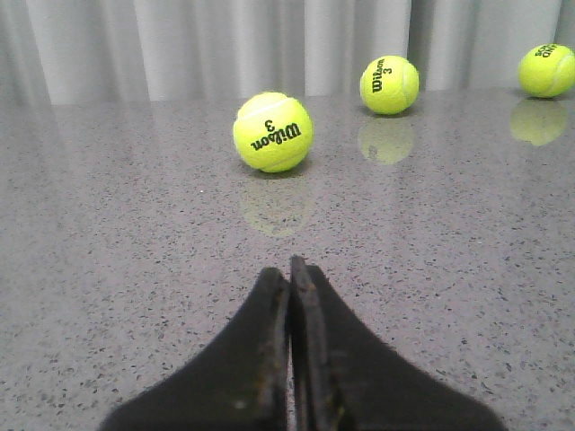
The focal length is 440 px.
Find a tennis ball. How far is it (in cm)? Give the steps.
Pixel: (272, 126)
Endpoints: (233, 132), (313, 132)
Size in pixels = 313 - 233 = 80 px
Physical size ≈ 6.7 cm
Depth = focal length · physical size / size in pixels = 440 · 6.7 / 80 = 36.9 cm
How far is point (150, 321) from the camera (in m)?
0.223
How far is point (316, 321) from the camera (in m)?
0.089
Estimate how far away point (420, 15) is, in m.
0.629
